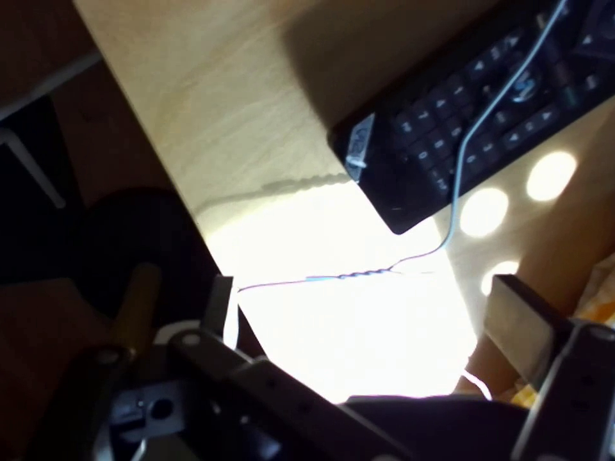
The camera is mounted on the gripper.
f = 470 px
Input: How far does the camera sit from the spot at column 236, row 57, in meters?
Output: about 0.188 meters
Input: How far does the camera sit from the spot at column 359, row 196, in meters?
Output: about 0.225 meters
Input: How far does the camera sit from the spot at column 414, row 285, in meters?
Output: about 0.253 meters
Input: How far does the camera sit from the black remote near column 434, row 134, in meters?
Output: about 0.186 meters
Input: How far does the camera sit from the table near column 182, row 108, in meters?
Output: about 0.194 meters
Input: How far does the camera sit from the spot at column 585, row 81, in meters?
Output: about 0.184 meters
